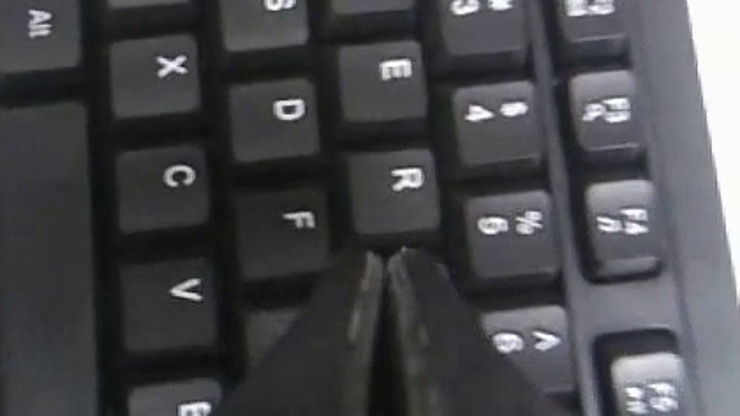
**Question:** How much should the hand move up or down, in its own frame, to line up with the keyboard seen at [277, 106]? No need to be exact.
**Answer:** 24 millimeters up.

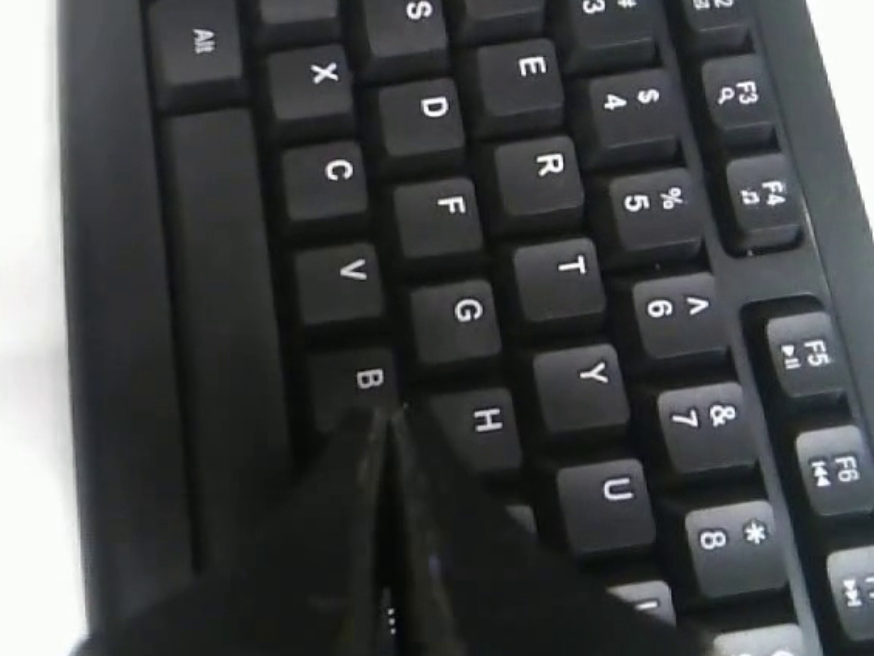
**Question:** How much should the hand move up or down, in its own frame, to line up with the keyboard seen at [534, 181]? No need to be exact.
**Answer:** 44 millimeters up.

